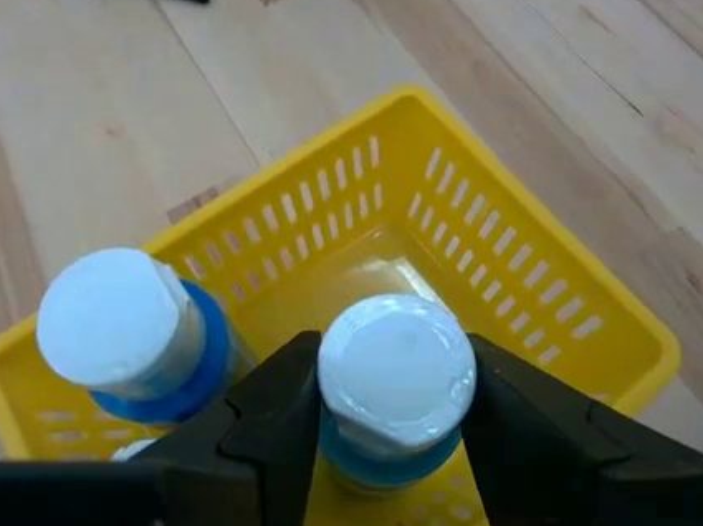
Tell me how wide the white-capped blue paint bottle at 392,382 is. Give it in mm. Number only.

25

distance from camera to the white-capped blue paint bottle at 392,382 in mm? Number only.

86

